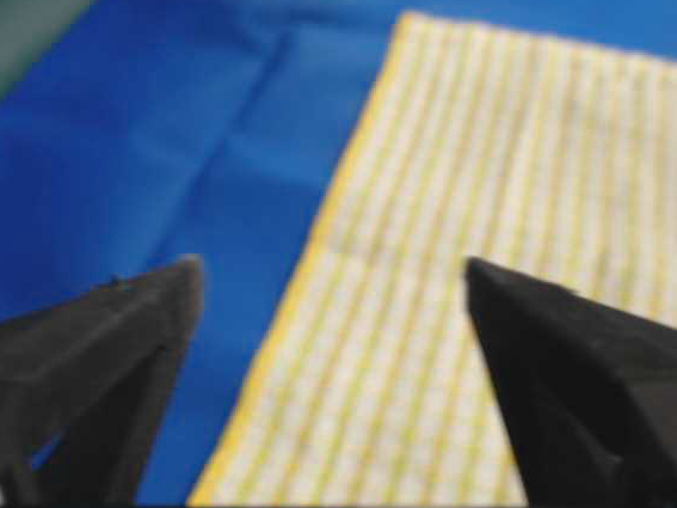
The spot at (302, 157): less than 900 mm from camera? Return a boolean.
True
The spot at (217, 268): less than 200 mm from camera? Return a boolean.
False
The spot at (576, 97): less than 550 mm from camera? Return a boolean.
True
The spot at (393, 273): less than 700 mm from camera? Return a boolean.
True
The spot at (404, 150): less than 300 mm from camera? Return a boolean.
False
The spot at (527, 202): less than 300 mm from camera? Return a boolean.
False
